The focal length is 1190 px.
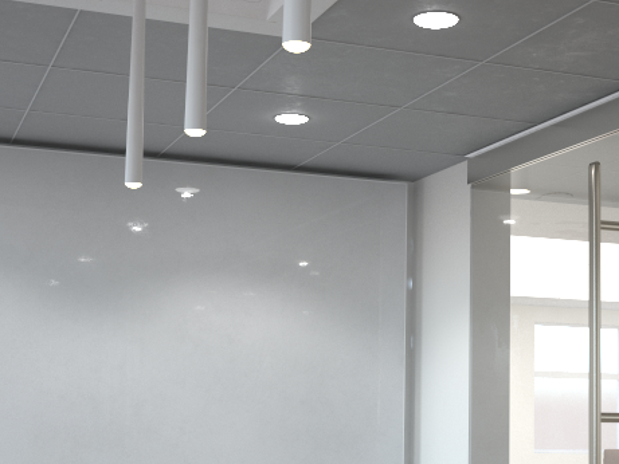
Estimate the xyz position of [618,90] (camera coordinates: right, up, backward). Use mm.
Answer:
(1676, 766, -6481)

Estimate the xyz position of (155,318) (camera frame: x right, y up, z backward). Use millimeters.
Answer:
(-1050, -592, -8114)

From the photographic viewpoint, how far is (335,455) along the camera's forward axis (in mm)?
8418

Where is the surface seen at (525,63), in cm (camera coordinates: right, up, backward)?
(109, 85, -603)

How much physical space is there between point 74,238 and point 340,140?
1.89 m

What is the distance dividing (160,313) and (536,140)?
2.78 meters

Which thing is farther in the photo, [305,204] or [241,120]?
[305,204]

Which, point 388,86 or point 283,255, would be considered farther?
point 283,255

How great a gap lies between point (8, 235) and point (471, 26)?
3738 mm

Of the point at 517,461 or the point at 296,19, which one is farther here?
the point at 517,461

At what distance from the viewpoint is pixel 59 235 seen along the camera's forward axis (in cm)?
798

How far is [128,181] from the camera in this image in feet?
15.7

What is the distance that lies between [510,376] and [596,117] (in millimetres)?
1750

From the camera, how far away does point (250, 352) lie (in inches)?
327

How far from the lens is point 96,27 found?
5640mm

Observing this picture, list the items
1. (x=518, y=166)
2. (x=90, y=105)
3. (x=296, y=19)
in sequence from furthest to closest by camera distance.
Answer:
1. (x=518, y=166)
2. (x=90, y=105)
3. (x=296, y=19)

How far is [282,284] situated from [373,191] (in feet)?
3.31

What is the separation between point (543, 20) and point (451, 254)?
3244 millimetres

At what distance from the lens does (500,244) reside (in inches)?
303

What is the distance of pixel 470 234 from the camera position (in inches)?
319

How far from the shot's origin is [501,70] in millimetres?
6160

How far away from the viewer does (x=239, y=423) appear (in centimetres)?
822

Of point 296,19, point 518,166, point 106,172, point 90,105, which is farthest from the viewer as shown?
point 106,172
